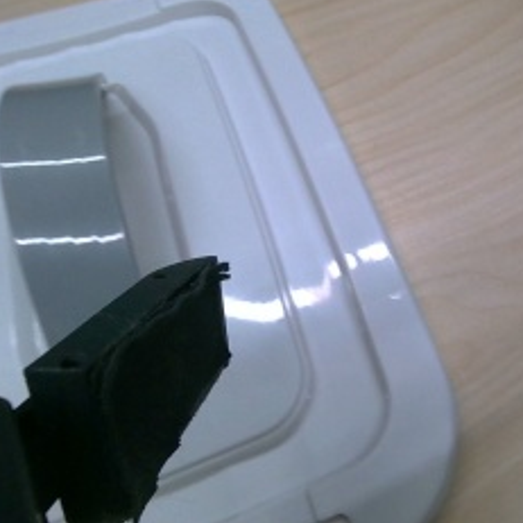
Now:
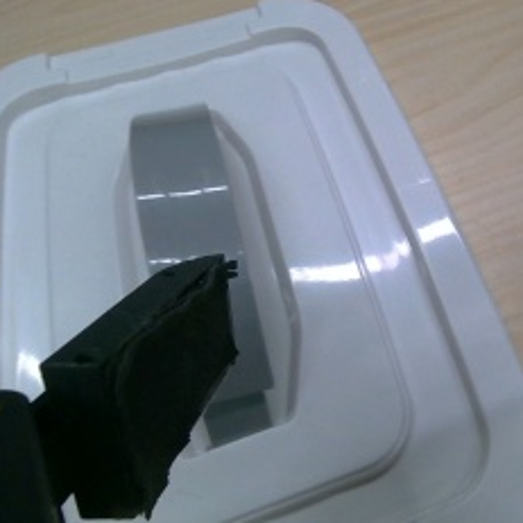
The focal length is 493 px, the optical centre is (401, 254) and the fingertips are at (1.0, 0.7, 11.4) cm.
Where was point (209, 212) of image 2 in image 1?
[86, 183]
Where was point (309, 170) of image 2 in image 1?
[215, 142]
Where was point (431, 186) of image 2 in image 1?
[341, 153]
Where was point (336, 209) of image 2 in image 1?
[242, 180]
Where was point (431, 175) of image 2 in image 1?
[343, 144]
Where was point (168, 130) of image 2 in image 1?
[43, 96]
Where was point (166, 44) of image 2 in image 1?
[70, 19]
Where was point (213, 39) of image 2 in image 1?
[121, 14]
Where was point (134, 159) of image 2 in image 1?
[1, 125]
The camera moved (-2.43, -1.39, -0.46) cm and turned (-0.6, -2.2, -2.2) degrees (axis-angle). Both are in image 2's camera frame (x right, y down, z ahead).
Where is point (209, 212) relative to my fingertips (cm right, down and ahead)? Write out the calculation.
Match in image 1: (86, 183)
Lens distortion: small
With the camera's turn undone = (86, 183) rotated by (0.6, 2.2, 2.2) degrees = (114, 168)
Shift in x = 114 - 209 = -95 px
Pixels from centre = 114 - 401 = -287 px
Depth = (focal length * move right - pixels from centre * move ahead) / shift = (493 * (-2.43) - (-287) * (-0.46)) / (-95) = (-1197.99 - 132.02) / (-95) = -1330.01 / (-95) = 14.0 cm
Right of the camera = (x - centre x) * depth / focal length = (209 - 401) * 14.0 / 493 = -5.5 cm
Down from the camera = (y - centre y) * depth / focal length = (212 - 254) * 14.0 / 493 = -1.2 cm
Offset = (right, down, depth) - fingertips = (-5.5, -1.2, 14.0) - (1.0, 0.7, 11.4) = (-6.5, -1.9, 2.6) cm
Between the fingers? no
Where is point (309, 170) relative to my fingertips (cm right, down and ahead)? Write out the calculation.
Match in image 1: (215, 142)
Lens distortion: small
With the camera's turn undone = (215, 142) rotated by (0.6, 2.2, 2.2) degrees = (240, 131)
Shift in x = 240 - 309 = -69 px
Pixels from centre = 240 - 401 = -161 px
Depth = (focal length * move right - pixels from centre * move ahead) / shift = (493 * (-2.43) - (-161) * (-0.46)) / (-69) = (-1197.99 - 74.06) / (-69) = -1272.05 / (-69) = 18.4 cm
Right of the camera = (x - centre x) * depth / focal length = (309 - 401) * 18.4 / 493 = -3.4 cm
Down from the camera = (y - centre y) * depth / focal length = (170 - 254) * 18.4 / 493 = -3.1 cm
Offset = (right, down, depth) - fingertips = (-3.4, -3.1, 18.4) - (1.0, 0.7, 11.4) = (-4.4, -3.8, 7.0) cm
Between the fingers? no
